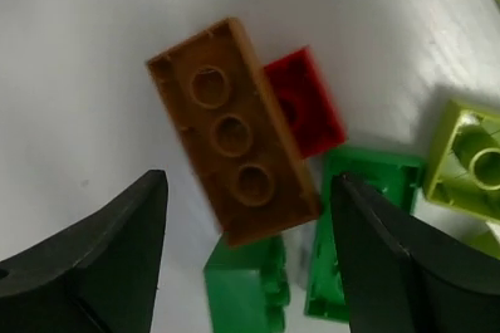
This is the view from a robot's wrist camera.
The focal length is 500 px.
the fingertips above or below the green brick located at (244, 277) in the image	Above.
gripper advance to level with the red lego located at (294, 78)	2.7 cm.
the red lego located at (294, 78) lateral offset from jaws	Right 1.4 cm.
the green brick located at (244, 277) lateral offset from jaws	Left 0.2 cm.
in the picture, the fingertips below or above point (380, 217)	Above.
